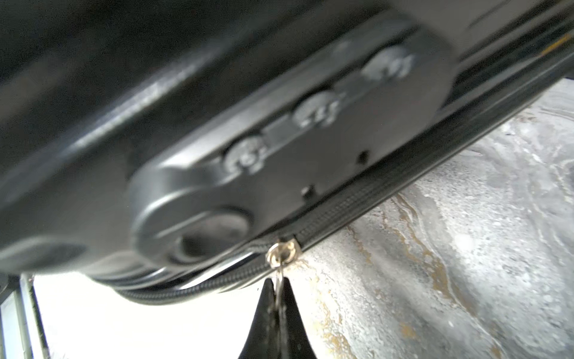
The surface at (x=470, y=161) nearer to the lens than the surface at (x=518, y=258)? nope
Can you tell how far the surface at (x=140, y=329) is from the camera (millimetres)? 196 mm
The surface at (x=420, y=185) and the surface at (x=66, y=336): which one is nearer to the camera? the surface at (x=420, y=185)
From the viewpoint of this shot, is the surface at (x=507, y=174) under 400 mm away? yep
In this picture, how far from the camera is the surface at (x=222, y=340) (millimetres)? 171 mm
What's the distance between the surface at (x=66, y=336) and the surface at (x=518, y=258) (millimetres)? 419 mm
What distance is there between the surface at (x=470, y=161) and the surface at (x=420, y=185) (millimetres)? 46 mm
